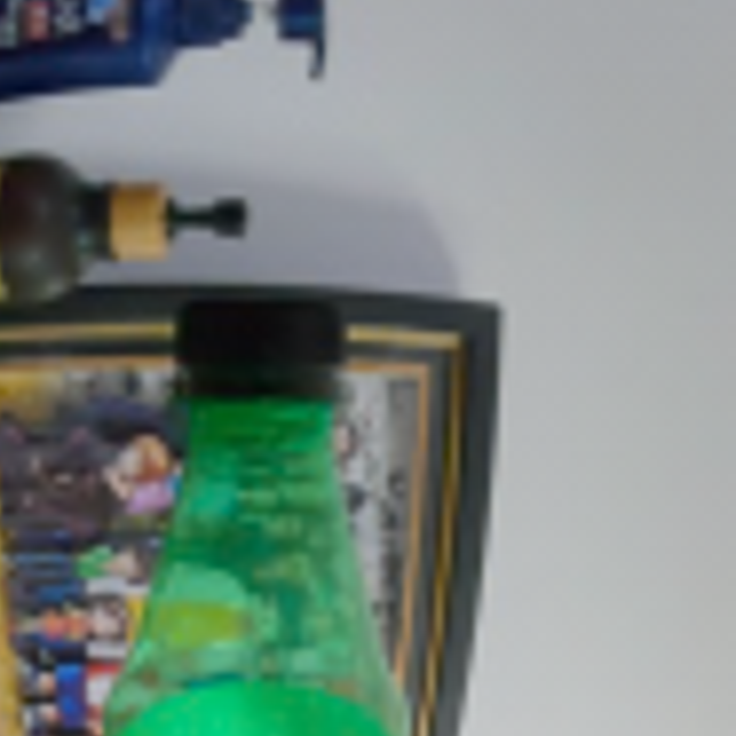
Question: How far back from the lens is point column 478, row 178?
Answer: Depth: 46.9cm.

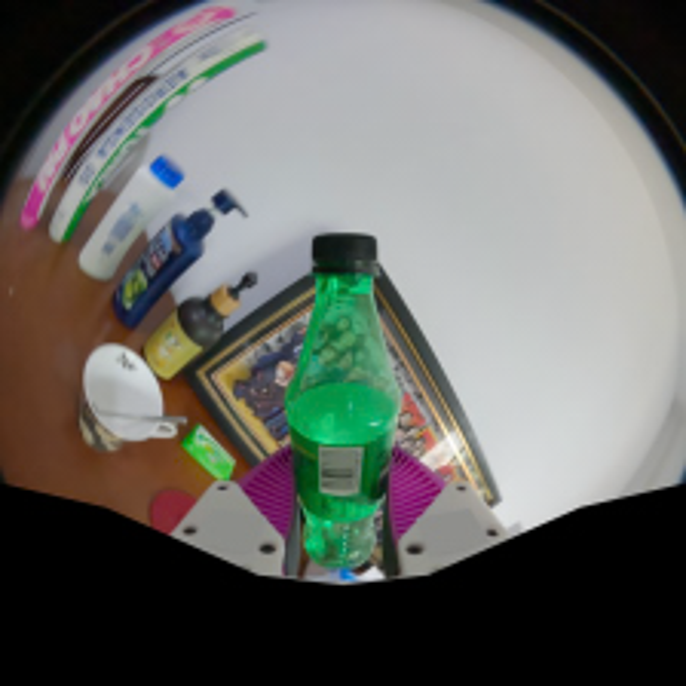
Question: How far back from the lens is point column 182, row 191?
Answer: Depth: 41.5cm.

